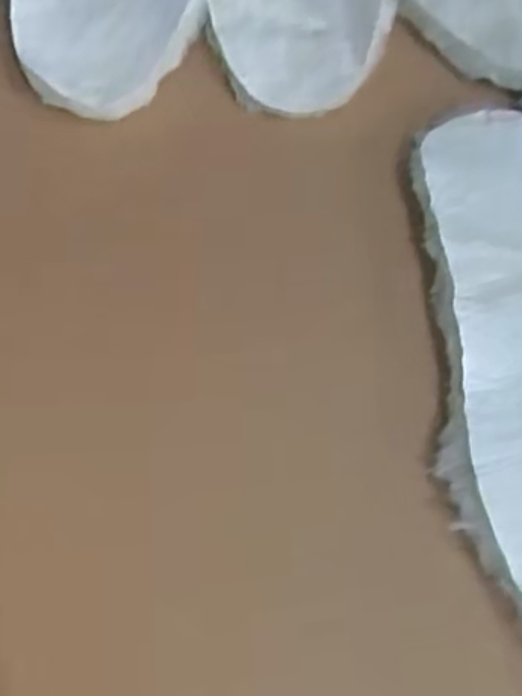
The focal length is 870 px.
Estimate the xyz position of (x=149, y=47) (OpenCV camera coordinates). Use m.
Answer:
(-0.051, -0.138, 0.398)

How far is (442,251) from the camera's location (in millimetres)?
353

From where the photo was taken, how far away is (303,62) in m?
0.399

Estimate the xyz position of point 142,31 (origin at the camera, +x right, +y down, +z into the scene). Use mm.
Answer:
(-54, -147, 402)

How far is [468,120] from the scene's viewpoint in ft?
1.254

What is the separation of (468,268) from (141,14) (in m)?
0.195

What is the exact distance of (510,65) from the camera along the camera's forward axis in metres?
0.392

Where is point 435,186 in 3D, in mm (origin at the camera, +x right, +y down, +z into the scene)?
(74, -69, 366)

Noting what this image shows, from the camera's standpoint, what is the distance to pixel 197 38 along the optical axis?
1.349 ft

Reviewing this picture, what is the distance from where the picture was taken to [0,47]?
0.409 meters

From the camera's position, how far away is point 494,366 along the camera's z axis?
333 mm

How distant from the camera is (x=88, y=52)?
15.61 inches

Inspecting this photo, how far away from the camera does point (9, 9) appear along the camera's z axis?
16.08 inches
